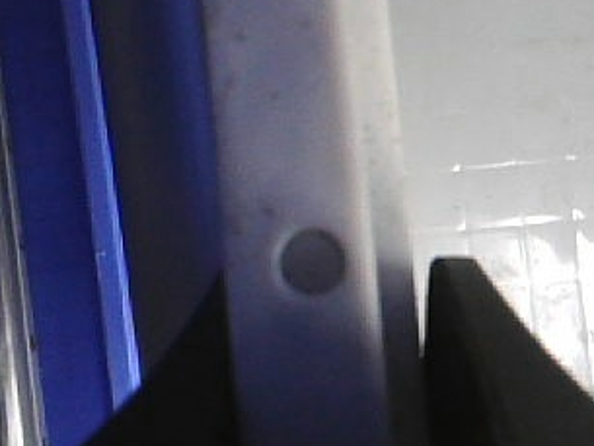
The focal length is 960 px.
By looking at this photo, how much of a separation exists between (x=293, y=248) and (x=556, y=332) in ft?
0.747

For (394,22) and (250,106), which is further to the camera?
(394,22)

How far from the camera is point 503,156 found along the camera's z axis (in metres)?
0.301

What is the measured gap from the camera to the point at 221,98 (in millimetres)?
91

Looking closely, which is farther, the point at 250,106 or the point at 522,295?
the point at 522,295

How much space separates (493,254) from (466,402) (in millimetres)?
214

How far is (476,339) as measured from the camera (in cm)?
9.7

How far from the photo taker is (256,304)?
0.303ft

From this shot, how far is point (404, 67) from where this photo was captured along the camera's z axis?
0.979 feet

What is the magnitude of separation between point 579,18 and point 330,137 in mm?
232

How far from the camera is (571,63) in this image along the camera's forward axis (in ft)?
0.979

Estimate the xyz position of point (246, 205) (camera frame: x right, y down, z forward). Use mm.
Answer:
(-5, -2, 91)

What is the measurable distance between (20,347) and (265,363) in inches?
10.26

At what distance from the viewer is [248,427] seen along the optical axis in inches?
3.68

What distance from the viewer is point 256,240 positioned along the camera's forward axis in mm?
91

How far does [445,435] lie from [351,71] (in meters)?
0.039

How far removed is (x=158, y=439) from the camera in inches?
3.33

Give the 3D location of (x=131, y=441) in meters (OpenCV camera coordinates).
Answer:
(-0.014, 0.018, 0.085)

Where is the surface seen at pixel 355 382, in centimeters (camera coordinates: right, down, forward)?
(0.6, 1.5, 9.4)

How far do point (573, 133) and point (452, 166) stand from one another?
0.040 m
